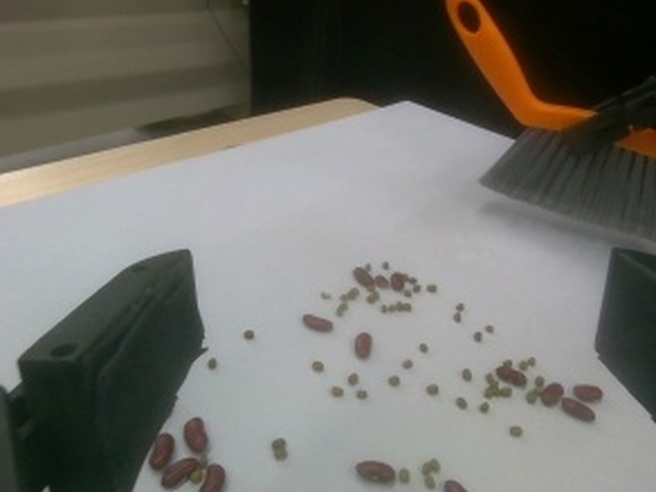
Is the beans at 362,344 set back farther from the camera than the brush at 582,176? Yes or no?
No
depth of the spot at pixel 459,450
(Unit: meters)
0.215 meters.
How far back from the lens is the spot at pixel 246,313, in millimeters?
Maybe 280 millimeters.
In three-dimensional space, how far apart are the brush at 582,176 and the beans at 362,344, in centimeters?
Best guess: 22.4 centimeters.
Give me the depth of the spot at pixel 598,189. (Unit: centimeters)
It's 35.3 centimeters away.
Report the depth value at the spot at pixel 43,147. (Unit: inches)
The camera is 54.0 inches from the spot at pixel 43,147.
